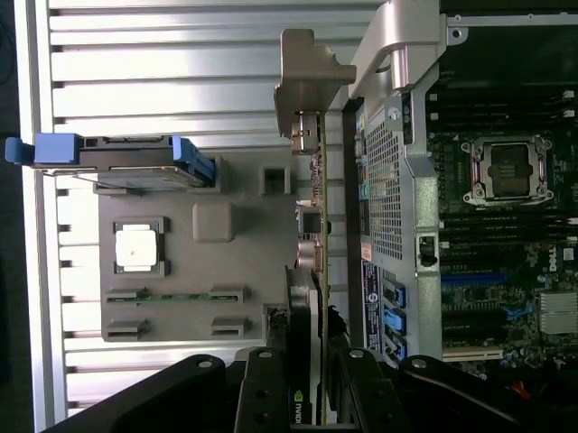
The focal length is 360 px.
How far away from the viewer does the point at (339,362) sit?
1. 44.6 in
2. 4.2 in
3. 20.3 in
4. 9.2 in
2.
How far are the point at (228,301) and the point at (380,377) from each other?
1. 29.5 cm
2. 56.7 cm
1.
